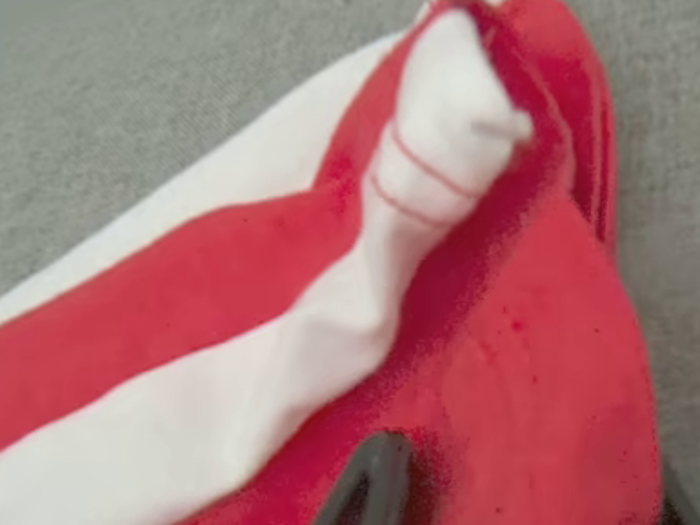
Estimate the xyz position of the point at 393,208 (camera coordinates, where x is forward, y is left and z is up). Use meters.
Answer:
(0.120, -0.006, 0.007)

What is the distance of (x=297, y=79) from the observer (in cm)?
18.3

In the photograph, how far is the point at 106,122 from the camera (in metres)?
0.214

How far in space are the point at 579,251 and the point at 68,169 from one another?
14.0cm

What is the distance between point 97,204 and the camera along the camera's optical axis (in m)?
0.203

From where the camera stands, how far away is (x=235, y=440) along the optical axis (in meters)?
0.130

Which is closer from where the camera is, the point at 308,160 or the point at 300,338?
the point at 300,338

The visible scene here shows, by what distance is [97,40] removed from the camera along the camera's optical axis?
23.4 cm

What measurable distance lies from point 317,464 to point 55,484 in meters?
0.043

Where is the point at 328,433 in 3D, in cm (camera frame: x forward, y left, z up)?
(12.7, 0.3, -2.4)

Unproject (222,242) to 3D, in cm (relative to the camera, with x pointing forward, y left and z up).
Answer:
(14.8, 2.0, 0.3)

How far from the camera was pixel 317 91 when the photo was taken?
0.510 ft

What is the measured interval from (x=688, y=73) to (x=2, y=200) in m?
0.161

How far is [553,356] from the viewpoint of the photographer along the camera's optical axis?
0.341 ft

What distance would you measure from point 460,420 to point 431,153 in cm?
3.4

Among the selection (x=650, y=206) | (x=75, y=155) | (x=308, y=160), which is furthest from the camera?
(x=75, y=155)

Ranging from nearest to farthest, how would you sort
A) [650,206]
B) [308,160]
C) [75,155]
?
[650,206], [308,160], [75,155]

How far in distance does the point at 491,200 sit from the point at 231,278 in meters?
0.045

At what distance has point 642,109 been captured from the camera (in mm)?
132

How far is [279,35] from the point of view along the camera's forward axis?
0.193 meters

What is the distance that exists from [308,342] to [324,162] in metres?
0.035

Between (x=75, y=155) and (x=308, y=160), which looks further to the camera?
(x=75, y=155)

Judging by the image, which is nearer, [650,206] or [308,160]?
[650,206]
